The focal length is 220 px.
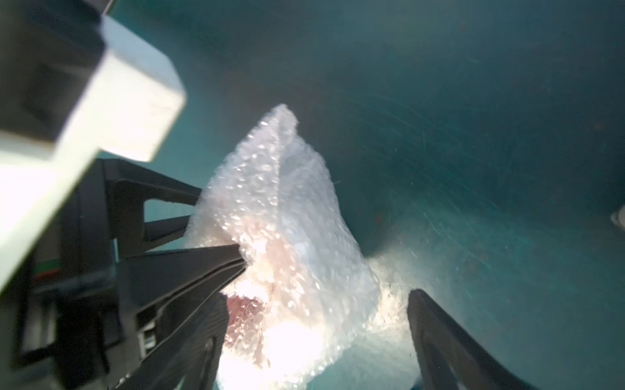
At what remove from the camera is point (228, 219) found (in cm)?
12.8

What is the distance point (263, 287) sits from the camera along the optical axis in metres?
0.128

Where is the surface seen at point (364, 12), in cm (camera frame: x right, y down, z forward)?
(4.4, -13.4, 17.6)

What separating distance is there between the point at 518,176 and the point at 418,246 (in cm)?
7.5

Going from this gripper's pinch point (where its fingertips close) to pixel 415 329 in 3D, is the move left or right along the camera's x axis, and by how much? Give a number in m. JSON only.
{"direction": "right", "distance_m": 0.044}

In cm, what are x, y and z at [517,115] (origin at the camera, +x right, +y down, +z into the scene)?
(13.3, -4.5, 14.0)

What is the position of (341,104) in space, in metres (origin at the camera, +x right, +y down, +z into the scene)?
(0.027, -0.068, 0.185)

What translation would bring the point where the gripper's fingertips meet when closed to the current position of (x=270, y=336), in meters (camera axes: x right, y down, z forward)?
(-0.023, 0.028, 0.032)

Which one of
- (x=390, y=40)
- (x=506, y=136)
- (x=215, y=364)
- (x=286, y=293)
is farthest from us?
(x=390, y=40)

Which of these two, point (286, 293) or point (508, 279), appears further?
point (508, 279)

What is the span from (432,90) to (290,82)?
4.69 inches

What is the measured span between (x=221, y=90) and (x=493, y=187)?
0.841ft

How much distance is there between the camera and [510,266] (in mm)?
144

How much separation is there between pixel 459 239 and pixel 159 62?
18.8 cm

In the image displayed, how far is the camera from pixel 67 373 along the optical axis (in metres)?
0.075

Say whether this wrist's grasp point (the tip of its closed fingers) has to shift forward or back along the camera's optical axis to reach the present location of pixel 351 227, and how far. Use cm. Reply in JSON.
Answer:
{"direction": "forward", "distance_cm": 9.0}

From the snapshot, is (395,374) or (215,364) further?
(395,374)

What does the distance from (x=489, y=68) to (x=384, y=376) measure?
8.91 inches

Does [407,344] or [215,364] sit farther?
[407,344]

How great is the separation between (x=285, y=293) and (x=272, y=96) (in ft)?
0.546

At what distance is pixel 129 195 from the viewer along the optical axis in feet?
0.400

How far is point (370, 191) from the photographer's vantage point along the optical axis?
0.178 metres

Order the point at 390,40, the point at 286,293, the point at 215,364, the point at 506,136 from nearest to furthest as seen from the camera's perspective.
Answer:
1. the point at 215,364
2. the point at 286,293
3. the point at 506,136
4. the point at 390,40

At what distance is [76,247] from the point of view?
0.083 metres

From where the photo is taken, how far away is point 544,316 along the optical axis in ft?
0.452

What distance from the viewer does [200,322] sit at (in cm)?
7.7

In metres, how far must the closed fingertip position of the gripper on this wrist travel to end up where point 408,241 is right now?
0.105
